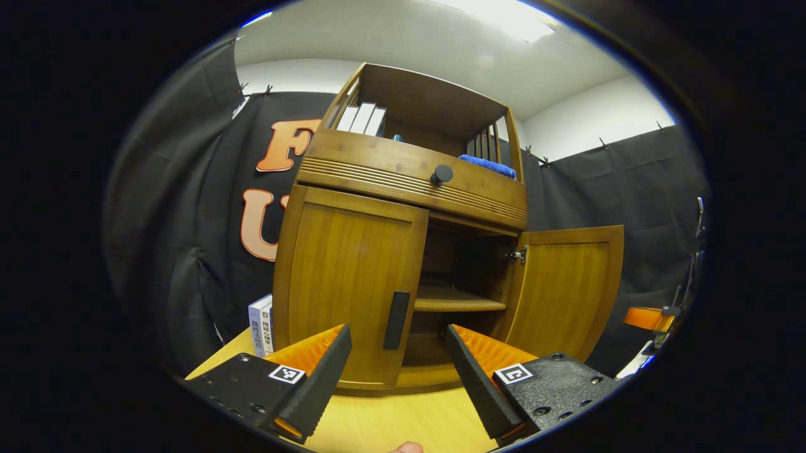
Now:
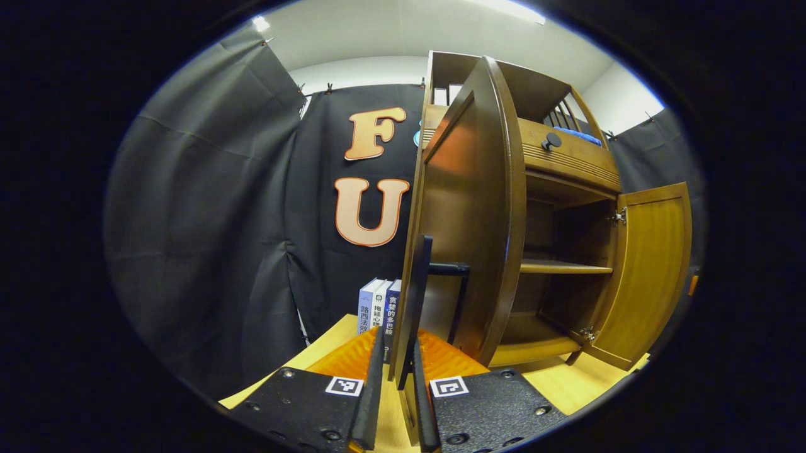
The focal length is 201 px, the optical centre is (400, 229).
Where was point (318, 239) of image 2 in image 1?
[227, 248]
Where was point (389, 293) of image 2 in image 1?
[270, 312]
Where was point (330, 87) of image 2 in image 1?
[269, 89]
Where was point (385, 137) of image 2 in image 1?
[298, 150]
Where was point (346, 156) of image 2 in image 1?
[258, 166]
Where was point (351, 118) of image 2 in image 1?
[274, 126]
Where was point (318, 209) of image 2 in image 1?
[228, 217]
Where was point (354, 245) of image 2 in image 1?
[256, 257]
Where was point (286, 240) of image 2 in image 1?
[197, 246]
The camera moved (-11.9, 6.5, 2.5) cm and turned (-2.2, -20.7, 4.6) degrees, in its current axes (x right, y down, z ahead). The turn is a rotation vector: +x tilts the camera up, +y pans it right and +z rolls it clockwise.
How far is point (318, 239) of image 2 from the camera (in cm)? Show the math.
In image 1: (227, 248)
Lens distortion: too large to triangulate
Estimated depth ≈ 85.6 cm
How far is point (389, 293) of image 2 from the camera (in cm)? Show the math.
In image 1: (270, 312)
Lens distortion: too large to triangulate
Estimated depth ≈ 46.9 cm
